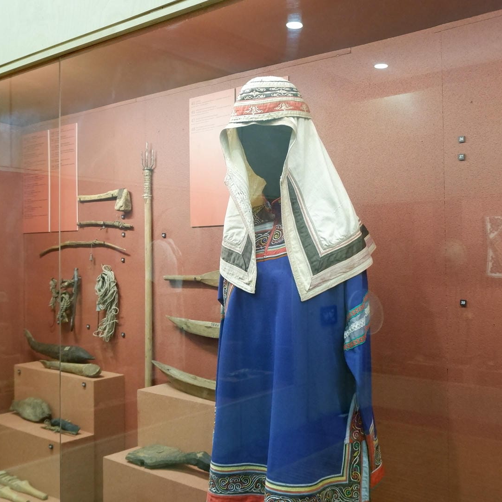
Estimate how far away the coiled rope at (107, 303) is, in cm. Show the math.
Edges: (108, 265), (105, 341)
Physical size ≈ 33.3 cm
Size in pixels = sqrt((108 - 105)^2 + (341 - 265)^2) = 76 px
Focal length ≈ 570 px
Distance from the camera = focal length * physical size / size in pixels = 570 * 33.3 / 76 = 249.8 cm
